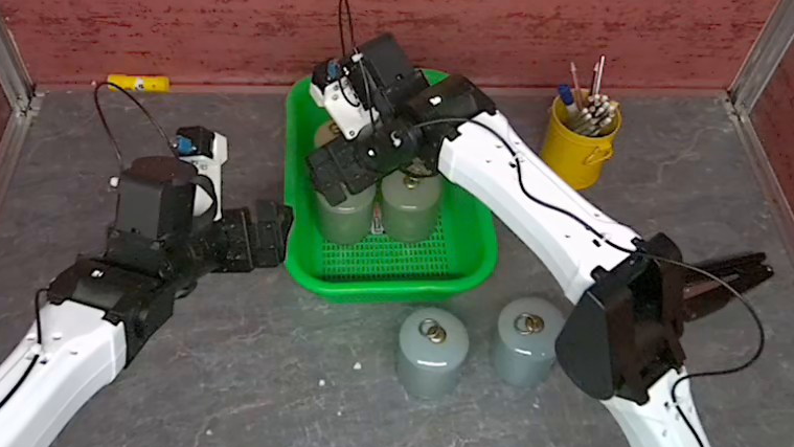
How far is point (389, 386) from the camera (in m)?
0.923
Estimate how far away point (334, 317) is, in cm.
98.2
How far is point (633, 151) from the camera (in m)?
1.165
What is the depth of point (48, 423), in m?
0.506
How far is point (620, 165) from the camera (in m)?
1.145
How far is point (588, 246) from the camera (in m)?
0.604
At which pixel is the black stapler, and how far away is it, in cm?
(734, 273), 99.8 cm
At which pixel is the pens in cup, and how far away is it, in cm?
(592, 113), 97.7 cm
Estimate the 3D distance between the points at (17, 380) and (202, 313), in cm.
48.0
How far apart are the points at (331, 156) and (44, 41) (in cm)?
61.4
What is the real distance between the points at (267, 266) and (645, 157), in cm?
67.7
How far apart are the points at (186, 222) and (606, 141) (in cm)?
63.4
